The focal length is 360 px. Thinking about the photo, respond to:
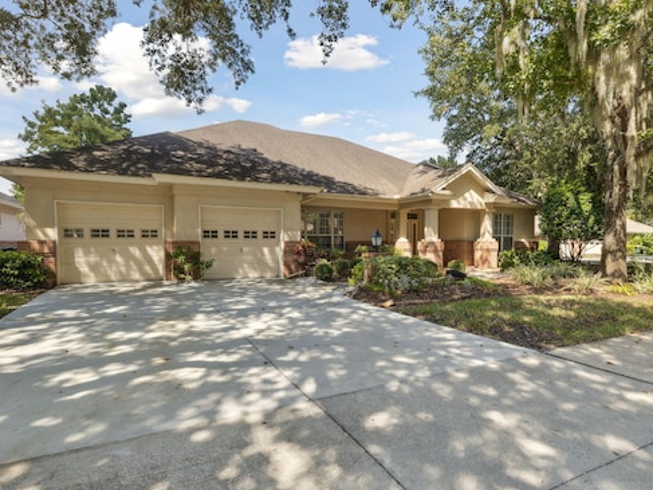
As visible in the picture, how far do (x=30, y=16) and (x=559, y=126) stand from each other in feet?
60.4

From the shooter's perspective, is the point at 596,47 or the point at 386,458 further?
the point at 596,47

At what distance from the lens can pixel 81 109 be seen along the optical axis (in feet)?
105

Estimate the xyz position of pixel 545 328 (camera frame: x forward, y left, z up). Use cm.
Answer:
(584, -360, -137)

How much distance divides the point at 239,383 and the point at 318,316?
3.19 metres

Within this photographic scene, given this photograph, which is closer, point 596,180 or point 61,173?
point 61,173

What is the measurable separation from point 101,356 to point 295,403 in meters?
2.85

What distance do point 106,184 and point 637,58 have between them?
1463cm

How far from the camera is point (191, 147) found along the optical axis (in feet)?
43.5

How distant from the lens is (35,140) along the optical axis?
30.7 meters

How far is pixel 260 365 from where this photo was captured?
4272 mm

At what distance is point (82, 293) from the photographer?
9.20 m

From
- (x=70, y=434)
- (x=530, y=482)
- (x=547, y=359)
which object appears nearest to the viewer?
(x=530, y=482)

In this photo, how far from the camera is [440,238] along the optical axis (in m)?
16.6

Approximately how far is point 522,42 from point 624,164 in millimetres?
4670

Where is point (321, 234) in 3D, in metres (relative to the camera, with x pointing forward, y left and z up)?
(15.24, 0.22, 0.45)

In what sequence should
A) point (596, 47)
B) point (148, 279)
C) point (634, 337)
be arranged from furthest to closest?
point (148, 279) > point (596, 47) > point (634, 337)

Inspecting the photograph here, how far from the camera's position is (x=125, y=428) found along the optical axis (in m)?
2.91

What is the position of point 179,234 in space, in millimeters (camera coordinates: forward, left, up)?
(11284, 4599, 334)

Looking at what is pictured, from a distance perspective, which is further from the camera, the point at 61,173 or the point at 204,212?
the point at 204,212

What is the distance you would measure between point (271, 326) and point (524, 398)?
3.89 metres

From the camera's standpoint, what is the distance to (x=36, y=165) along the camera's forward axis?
984cm

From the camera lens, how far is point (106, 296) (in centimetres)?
884
